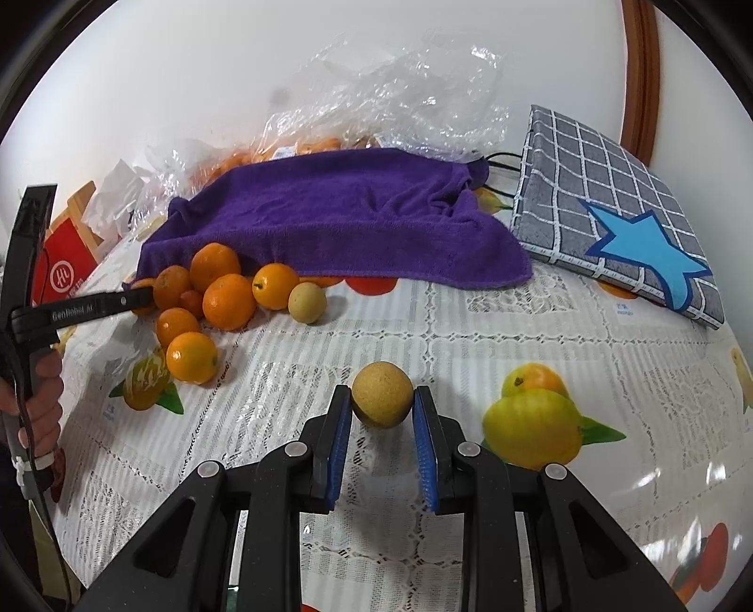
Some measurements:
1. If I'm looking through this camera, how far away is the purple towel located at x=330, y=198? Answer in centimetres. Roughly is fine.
The depth is 30 cm.
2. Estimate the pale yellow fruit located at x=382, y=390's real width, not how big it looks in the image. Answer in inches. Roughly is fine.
Roughly 1 in.
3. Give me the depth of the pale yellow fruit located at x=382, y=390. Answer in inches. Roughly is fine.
Looks like 4 in.
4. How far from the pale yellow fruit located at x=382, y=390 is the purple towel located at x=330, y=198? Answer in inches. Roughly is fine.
10 in or so.
